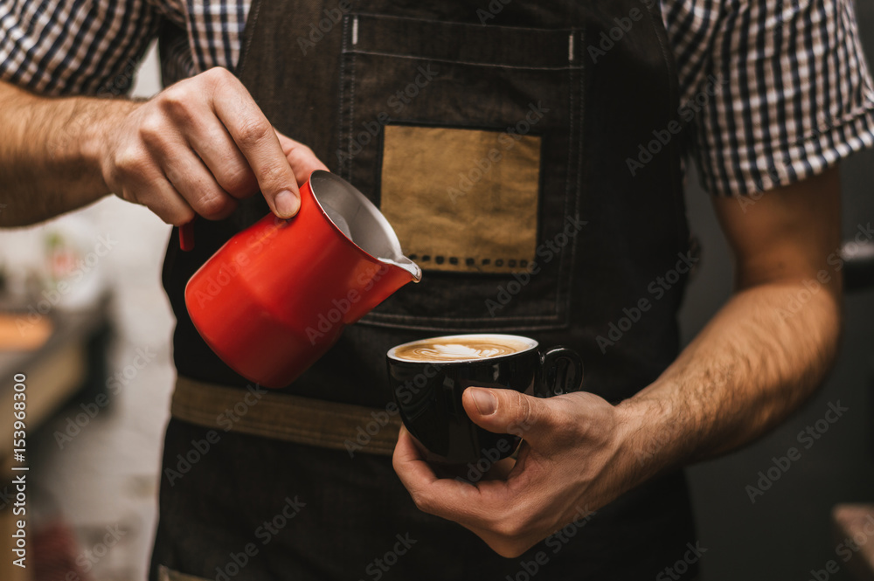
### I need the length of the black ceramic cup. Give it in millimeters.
Roughly 92 mm.

